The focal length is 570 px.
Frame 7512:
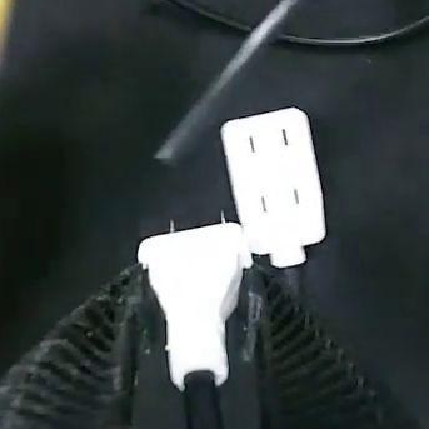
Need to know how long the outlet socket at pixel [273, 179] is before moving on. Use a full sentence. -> In real life, the outlet socket at pixel [273, 179] is about 57 mm long.
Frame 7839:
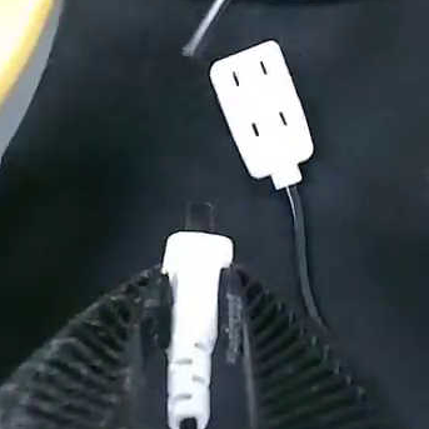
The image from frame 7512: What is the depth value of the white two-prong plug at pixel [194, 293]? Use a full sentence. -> The white two-prong plug at pixel [194, 293] lies at roughly 125 mm from the camera.
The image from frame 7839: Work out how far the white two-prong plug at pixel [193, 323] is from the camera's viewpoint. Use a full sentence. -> The depth of the white two-prong plug at pixel [193, 323] is 128 mm.
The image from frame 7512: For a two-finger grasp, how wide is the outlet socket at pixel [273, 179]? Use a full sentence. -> From the image, the width of the outlet socket at pixel [273, 179] is estimated at 32 mm.
